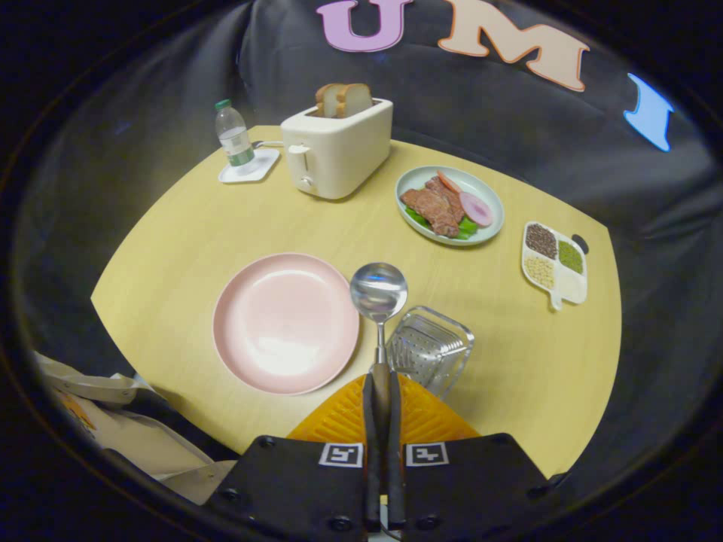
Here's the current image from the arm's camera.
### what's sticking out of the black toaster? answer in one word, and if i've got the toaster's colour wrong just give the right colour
white

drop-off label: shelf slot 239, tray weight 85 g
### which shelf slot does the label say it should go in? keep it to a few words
shelf slot 239

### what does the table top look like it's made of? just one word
wood

### Say the depth of the point at (457, 397). Answer in a sentence.
The point at (457, 397) lies at roughly 26.2 cm from the camera.

### Tell me the distance from the viewpoint to the spoon at (378, 300). Answer in a sentence.
The spoon at (378, 300) is at a depth of 18.7 cm.

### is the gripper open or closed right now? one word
closed

### please estimate depth for the point at (510, 269)
Answer in a sentence.
Along the camera's viewing axis, the point at (510, 269) is 35.2 cm out.

